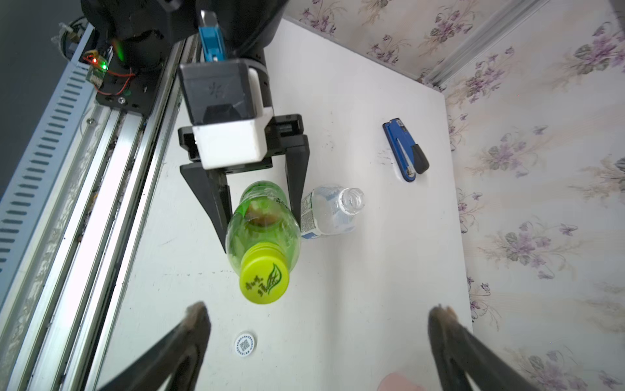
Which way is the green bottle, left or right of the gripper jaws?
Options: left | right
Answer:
left
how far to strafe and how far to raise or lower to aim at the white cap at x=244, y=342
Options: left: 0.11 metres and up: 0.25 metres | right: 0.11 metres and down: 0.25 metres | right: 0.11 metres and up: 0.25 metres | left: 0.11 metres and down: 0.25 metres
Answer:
left: 0.11 metres and down: 0.25 metres
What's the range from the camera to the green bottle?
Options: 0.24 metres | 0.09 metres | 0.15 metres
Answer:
0.15 metres
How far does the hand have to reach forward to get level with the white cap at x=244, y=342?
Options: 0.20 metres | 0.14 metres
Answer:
0.14 metres
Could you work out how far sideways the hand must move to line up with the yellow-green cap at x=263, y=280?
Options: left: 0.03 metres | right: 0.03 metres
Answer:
left: 0.03 metres
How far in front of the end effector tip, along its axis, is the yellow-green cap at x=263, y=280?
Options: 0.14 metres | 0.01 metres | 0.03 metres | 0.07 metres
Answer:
0.03 metres
